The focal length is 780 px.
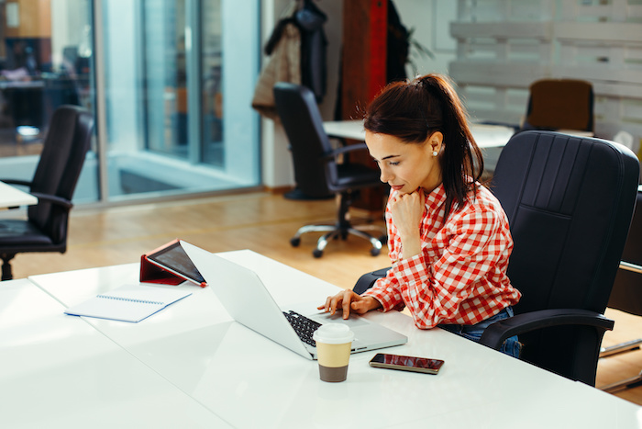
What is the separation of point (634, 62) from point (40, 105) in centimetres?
418

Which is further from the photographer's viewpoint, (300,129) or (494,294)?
(300,129)

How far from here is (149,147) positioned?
6258 mm

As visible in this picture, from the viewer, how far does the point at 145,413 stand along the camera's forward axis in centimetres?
127

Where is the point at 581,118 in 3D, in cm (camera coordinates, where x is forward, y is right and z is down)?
(502, 167, -62)

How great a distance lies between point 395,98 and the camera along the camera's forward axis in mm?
1777

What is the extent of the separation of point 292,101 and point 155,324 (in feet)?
10.1

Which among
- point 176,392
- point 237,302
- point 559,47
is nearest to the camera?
point 176,392

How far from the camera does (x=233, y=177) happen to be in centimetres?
673

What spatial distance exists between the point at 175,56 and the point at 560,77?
297cm

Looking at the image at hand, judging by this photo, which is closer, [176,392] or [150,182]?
[176,392]

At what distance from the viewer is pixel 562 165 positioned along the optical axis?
2.01 meters

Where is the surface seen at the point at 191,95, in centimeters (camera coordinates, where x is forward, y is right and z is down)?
(642, -106, -97)

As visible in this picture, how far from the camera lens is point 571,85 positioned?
506 centimetres

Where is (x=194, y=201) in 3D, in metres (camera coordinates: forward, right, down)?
(6.42, -1.03, -0.11)

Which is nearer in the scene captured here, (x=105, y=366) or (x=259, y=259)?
(x=105, y=366)

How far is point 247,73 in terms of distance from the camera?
6625 mm

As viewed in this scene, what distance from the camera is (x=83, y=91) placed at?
583 cm

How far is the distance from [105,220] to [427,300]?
4370 millimetres

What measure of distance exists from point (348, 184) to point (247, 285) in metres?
3.38

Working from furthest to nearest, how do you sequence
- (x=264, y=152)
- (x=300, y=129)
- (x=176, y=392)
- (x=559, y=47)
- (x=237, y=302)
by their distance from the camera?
(x=264, y=152) → (x=559, y=47) → (x=300, y=129) → (x=237, y=302) → (x=176, y=392)

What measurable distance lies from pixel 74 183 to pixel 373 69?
119 inches

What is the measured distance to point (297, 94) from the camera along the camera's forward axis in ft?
15.1
